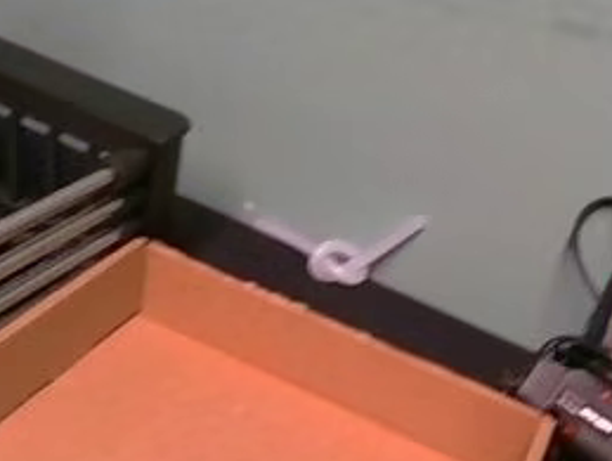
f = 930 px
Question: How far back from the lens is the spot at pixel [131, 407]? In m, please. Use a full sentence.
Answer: The spot at pixel [131, 407] appears at a camera distance of 0.387 m.

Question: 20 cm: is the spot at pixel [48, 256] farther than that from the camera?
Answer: yep

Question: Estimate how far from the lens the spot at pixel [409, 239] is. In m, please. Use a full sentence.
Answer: The range from the camera to the spot at pixel [409, 239] is 0.488 m.

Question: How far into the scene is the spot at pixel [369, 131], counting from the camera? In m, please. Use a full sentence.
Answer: In this image, the depth of the spot at pixel [369, 131] is roughly 0.478 m.

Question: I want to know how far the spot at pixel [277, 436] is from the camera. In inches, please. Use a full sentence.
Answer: Seen from the camera, the spot at pixel [277, 436] lies at a depth of 15.2 in.

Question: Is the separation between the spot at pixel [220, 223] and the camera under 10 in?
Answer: nope

